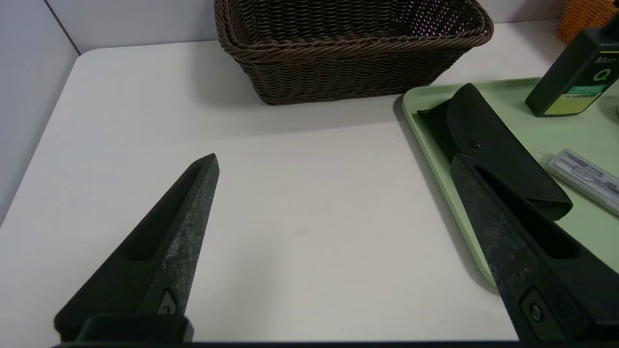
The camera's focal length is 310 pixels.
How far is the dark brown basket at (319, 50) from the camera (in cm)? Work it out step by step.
Real span ≈ 25.1 cm
Edge pixels: (227, 52), (464, 52)
Apparent span = 464 - 227 = 237 px
Distance from the camera = focal length · real span / apparent span = 310 · 25.1 / 237 = 32.8 cm
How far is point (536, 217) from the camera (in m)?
0.08
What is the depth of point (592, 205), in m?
0.32
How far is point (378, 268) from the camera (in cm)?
27.6
